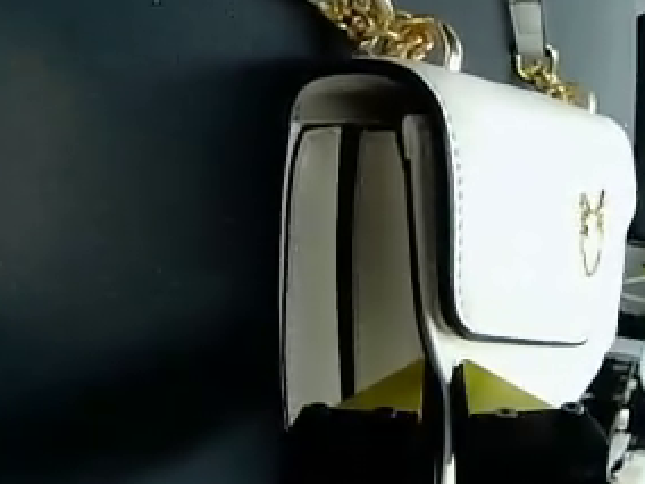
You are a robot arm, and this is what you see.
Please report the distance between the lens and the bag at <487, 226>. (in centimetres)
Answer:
Roughly 10.6 cm
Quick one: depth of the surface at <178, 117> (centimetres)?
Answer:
Roughly 9.7 cm
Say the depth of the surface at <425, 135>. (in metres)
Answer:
Roughly 0.101 m
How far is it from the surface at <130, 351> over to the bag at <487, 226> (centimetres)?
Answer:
Roughly 8.5 cm
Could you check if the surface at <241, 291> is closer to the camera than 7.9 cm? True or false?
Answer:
False
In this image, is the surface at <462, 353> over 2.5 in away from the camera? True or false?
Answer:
True
